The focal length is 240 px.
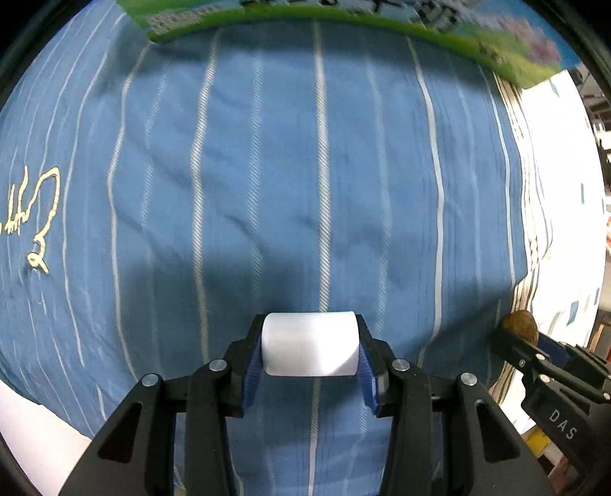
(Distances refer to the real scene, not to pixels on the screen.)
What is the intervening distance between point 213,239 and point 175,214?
0.086ft

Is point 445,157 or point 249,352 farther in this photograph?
point 445,157

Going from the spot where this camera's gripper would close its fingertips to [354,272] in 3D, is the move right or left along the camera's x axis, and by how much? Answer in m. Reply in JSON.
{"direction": "right", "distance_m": 0.024}

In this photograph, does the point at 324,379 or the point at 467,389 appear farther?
the point at 324,379

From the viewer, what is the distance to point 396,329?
0.119 m

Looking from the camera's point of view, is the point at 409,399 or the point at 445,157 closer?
the point at 409,399

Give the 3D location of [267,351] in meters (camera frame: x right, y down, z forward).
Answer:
(-0.017, 0.041, 0.096)

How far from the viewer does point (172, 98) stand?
0.099 metres

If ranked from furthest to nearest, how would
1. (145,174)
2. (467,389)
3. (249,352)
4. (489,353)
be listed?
(489,353)
(145,174)
(249,352)
(467,389)

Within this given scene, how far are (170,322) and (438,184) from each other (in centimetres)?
17.1

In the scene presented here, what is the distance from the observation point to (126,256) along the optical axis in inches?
4.36

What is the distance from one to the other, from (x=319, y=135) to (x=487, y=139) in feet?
0.374

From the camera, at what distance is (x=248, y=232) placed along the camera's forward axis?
11.1 cm

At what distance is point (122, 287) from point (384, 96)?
19.2cm

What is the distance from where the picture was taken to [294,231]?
0.111m

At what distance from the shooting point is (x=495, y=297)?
12.0 centimetres

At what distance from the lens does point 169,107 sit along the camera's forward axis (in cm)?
9.9

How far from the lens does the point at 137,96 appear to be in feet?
0.315

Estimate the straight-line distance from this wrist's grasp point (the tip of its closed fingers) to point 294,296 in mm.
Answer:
22

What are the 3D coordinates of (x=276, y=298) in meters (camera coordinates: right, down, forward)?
(-0.015, 0.020, 0.116)

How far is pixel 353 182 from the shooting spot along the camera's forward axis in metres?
0.109

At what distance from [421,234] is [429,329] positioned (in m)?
0.057

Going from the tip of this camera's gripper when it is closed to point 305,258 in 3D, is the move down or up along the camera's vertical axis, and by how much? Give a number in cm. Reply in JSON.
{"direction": "up", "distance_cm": 3.5}

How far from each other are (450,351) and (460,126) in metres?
0.144

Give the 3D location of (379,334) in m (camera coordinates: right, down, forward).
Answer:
(0.040, 0.042, 0.120)

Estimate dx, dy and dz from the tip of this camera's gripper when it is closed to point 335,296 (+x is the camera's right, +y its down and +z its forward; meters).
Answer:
(0.015, -0.015, -0.013)

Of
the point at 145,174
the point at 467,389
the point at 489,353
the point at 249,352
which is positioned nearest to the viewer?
the point at 467,389
